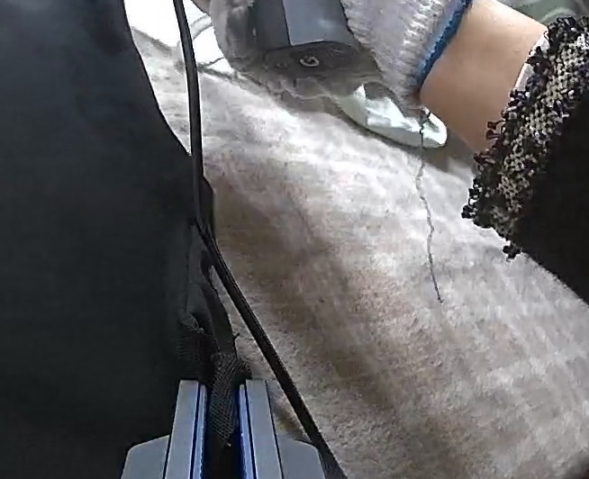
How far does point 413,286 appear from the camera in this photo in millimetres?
283

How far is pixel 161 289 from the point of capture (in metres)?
0.178

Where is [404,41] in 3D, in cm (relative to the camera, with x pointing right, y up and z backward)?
(4.2, 7.2, -19.1)

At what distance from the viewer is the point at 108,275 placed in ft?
0.557

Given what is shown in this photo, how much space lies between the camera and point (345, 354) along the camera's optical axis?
0.215m

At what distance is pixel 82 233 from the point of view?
0.176 metres

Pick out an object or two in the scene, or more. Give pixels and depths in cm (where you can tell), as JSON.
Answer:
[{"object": "beige checked blanket", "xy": [394, 267], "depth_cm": 28.5}, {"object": "black cable", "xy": [196, 153]}]

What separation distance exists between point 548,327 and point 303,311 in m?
0.220

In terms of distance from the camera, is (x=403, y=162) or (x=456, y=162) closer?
(x=403, y=162)

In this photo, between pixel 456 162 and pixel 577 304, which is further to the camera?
pixel 456 162

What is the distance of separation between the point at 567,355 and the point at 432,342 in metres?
0.151

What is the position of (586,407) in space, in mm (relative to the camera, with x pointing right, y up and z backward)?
(192, -106, -308)

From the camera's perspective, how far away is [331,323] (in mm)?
224

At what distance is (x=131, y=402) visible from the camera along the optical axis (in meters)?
0.143

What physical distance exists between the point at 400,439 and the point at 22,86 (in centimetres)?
21.5

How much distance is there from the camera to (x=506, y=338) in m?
0.305

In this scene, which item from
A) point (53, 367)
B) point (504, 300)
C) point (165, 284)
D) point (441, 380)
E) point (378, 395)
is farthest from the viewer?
point (504, 300)
